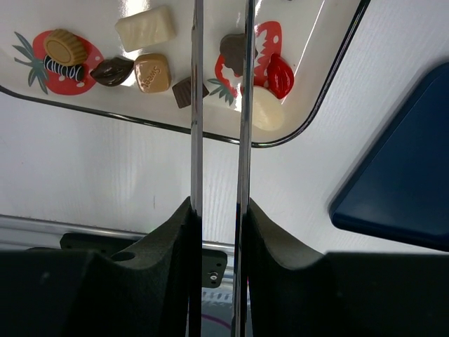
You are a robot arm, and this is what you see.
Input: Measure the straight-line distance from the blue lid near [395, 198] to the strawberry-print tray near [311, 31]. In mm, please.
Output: 201mm
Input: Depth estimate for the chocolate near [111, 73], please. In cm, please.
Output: 19.9cm
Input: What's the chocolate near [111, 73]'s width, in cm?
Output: 2.5cm
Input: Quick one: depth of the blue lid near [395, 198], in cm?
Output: 29.0cm
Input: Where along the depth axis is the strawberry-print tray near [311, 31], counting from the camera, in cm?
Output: 19.2cm
